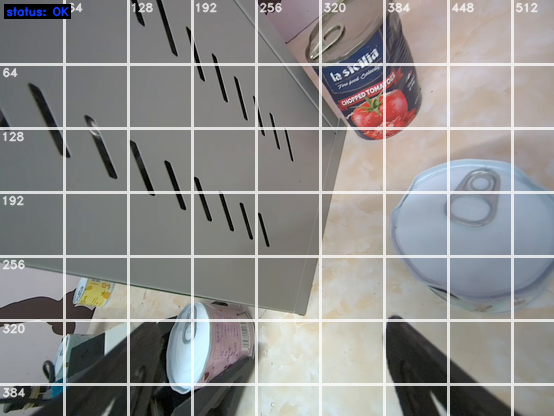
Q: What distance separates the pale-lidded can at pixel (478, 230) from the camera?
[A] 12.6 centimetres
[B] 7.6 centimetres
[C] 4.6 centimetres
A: A
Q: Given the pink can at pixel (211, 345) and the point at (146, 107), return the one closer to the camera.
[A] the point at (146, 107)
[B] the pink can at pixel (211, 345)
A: A
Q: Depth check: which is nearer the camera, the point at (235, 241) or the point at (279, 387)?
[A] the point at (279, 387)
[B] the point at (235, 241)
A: B
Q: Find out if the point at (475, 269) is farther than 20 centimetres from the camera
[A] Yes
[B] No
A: B
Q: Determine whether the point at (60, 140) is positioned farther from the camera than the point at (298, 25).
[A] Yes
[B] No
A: B
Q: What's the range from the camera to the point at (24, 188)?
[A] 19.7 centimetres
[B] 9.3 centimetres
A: B
